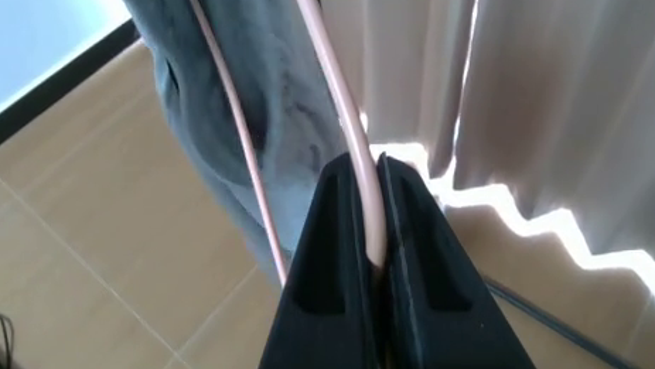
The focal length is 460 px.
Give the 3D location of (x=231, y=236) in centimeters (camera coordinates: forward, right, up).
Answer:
(126.9, -26.4, -14.4)

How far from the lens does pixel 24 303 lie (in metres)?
1.29

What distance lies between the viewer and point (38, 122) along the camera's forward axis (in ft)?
5.36

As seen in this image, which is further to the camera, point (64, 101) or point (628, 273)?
point (64, 101)

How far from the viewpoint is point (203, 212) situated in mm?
1315

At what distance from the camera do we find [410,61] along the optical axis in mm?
914

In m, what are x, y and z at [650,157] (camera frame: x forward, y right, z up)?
(0.781, 0.560, 0.047)

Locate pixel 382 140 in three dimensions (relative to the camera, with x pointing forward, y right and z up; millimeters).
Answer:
(1181, 142, 113)

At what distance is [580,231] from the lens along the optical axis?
3.398ft

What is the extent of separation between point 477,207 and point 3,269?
136.7 centimetres

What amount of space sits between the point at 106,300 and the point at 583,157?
121.1 cm

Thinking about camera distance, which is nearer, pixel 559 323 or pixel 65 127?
pixel 559 323

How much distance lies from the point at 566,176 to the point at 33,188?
155.6 centimetres

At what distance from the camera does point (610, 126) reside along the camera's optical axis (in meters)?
0.78

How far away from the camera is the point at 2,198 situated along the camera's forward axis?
150.5 centimetres

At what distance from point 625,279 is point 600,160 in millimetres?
322

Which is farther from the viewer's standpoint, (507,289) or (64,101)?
(64,101)

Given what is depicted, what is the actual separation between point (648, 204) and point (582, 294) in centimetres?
24.8

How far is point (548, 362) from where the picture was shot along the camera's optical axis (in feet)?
3.11

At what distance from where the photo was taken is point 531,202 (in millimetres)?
1042

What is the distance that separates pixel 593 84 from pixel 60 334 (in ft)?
4.46
